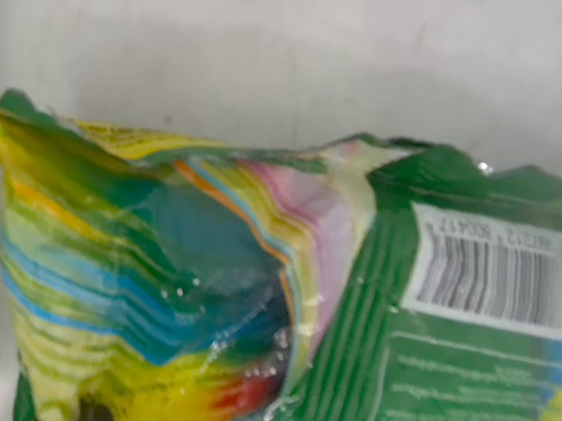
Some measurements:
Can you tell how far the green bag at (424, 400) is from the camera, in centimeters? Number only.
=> 12.4
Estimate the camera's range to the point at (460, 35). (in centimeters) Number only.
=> 13.1
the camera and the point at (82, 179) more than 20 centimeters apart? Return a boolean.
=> false
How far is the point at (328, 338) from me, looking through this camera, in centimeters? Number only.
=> 10.9
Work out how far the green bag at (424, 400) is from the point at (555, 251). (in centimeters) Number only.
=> 3.5
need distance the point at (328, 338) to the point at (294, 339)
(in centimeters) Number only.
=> 0.7
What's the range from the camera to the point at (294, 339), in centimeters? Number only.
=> 10.5
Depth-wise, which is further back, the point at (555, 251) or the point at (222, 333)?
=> point at (555, 251)
